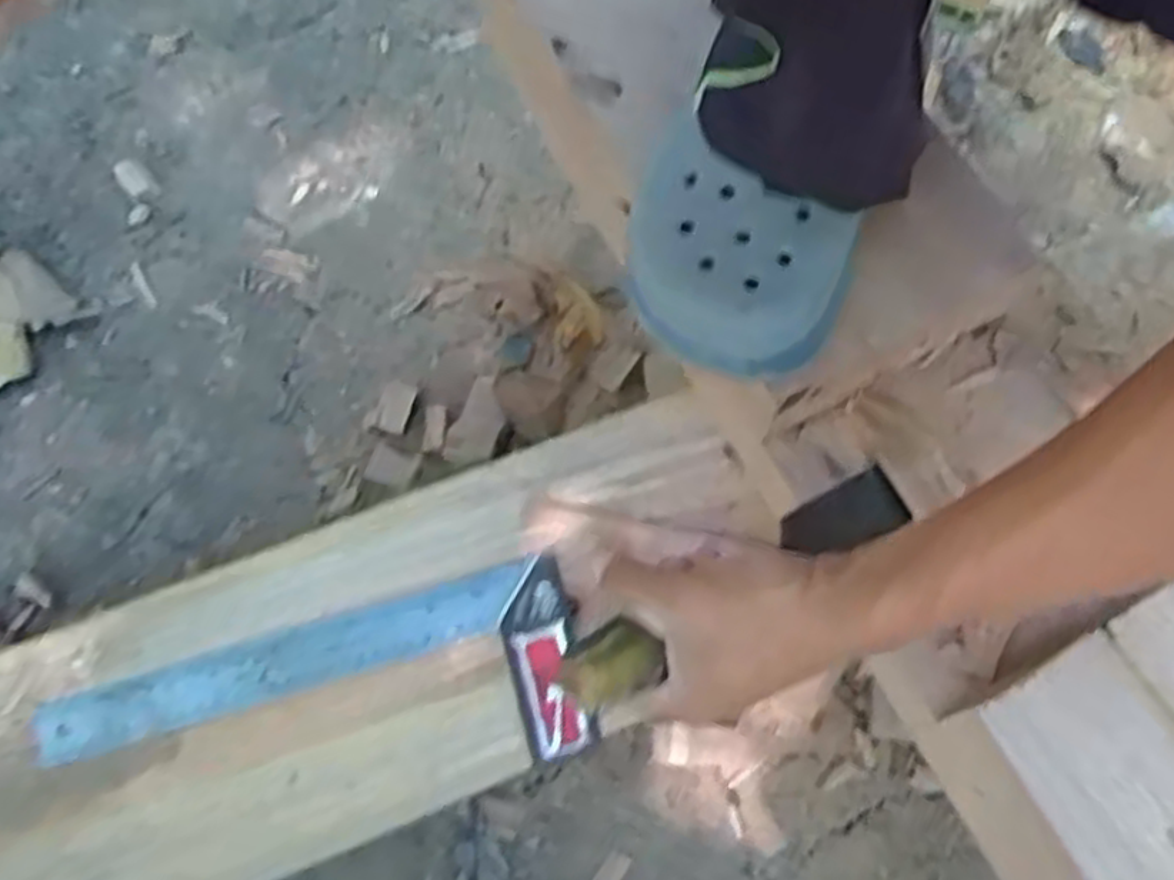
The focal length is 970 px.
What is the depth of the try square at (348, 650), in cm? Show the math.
Endpoints: (35, 756), (566, 653)
Physical span ≈ 31.2 cm
Span in the image = √((566 − 35)² + (756 − 653)²) = 541 px
Distance from the camera = focal length × physical span / span in the image = 970 × 31.2 / 541 = 55.9 cm
